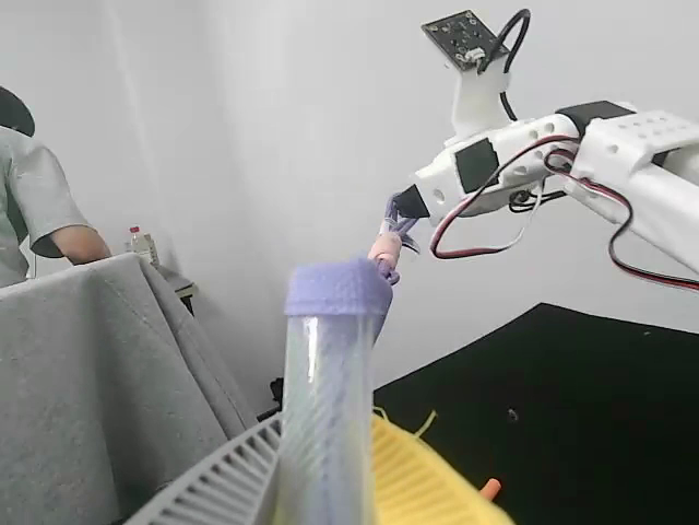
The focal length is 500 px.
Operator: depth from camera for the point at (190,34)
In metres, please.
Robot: 1.94 metres.
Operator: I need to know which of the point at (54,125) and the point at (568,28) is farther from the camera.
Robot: The point at (54,125).
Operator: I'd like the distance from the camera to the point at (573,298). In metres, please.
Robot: 0.96 metres.
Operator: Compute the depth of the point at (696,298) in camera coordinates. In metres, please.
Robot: 0.76 metres.
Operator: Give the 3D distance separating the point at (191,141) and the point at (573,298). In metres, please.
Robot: 1.58 metres.
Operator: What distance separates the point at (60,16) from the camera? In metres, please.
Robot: 1.80 metres.
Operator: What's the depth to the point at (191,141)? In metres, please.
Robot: 2.01 metres.
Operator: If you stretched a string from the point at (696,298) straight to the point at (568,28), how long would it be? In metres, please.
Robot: 0.47 metres.
